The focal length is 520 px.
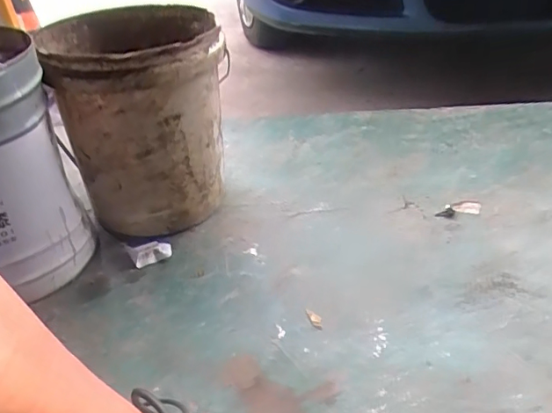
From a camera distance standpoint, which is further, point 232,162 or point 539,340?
point 232,162

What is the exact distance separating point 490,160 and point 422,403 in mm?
602

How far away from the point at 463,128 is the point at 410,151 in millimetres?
114

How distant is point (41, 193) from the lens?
72.0 cm

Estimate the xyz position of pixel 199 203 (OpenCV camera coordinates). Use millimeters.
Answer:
(-129, -5, 871)

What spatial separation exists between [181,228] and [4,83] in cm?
37.4

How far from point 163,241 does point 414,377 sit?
44.4cm

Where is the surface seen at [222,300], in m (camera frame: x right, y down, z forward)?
(-0.079, 0.138, 0.760)

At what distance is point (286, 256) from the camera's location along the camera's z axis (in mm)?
815

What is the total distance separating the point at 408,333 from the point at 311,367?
13.6 cm

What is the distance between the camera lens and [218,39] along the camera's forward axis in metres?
0.746

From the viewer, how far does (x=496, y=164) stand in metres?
1.036

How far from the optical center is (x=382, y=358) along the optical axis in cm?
64.9

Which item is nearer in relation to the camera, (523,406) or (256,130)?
(523,406)

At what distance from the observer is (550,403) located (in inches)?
23.26

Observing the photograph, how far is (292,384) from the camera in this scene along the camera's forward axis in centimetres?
62.9

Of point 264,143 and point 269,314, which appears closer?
point 269,314

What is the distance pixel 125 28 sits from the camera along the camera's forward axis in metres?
0.867

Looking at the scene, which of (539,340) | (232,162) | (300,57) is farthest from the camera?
(300,57)

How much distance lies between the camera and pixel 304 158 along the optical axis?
3.500ft

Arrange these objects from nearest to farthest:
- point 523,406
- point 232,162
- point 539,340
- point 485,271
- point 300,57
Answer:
point 523,406 → point 539,340 → point 485,271 → point 232,162 → point 300,57

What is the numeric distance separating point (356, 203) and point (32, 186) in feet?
1.691

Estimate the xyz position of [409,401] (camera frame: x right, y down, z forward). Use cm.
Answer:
(15.3, 22.4, 59.8)
